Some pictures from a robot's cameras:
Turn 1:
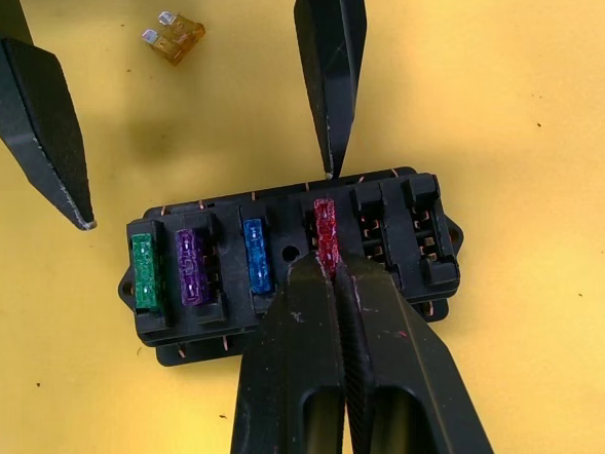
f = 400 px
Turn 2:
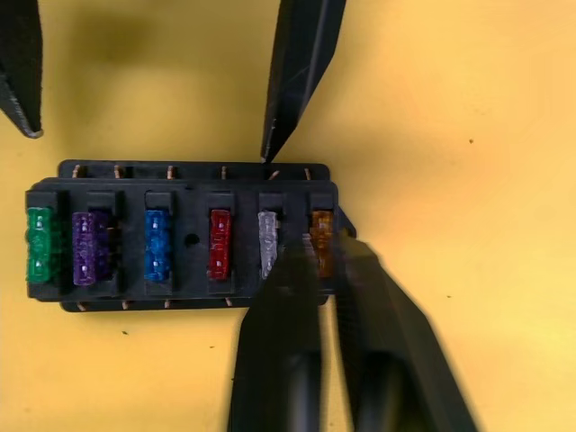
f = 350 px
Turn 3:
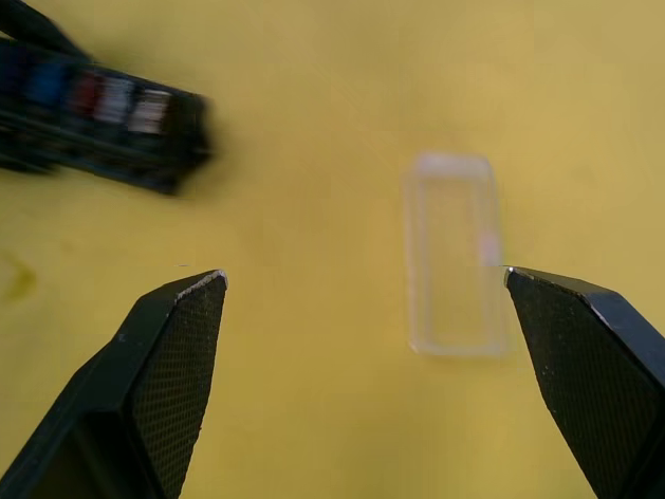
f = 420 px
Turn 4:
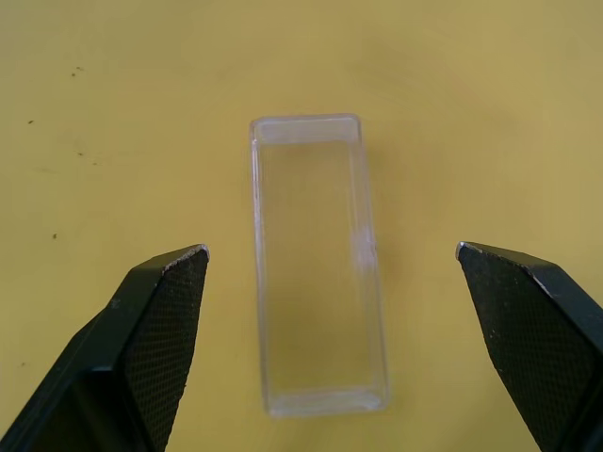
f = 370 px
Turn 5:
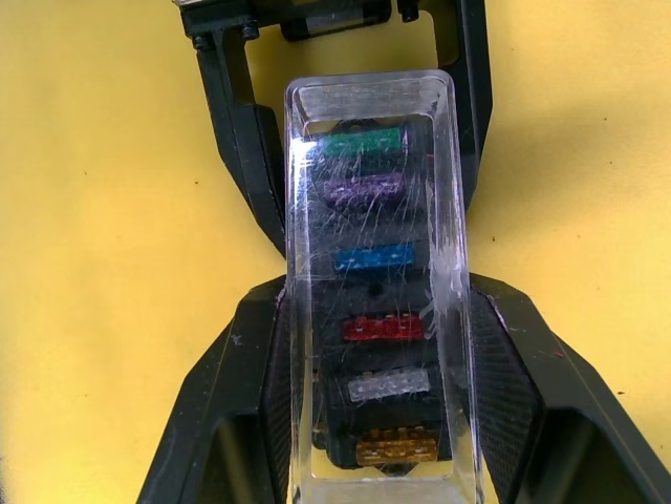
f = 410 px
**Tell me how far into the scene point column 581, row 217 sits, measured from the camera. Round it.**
0.12 m.

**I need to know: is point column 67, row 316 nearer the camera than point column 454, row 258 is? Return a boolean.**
False

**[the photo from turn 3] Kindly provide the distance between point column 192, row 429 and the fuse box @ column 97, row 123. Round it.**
0.15 m.

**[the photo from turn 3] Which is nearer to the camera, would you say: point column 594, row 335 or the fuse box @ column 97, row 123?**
Point column 594, row 335.

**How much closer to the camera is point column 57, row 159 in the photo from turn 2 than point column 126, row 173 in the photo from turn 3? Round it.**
0.06 m.

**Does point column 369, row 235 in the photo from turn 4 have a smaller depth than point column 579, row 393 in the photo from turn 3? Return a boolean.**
False

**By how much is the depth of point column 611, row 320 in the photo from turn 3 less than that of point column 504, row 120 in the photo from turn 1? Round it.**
0.08 m.

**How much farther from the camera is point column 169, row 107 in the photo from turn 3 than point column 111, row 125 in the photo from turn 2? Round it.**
0.05 m.

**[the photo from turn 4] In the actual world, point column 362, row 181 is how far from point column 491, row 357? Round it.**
0.07 m.

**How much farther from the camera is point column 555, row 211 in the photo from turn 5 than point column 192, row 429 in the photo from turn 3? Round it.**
0.05 m.

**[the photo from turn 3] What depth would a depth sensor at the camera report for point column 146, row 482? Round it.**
0.06 m.

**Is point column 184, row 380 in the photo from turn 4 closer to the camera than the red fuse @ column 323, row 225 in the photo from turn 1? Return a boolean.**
True

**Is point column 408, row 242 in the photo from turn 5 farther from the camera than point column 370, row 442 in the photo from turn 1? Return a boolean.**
True

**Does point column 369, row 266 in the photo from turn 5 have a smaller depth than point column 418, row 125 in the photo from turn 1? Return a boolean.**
True

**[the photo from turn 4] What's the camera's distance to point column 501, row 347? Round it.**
0.08 m.

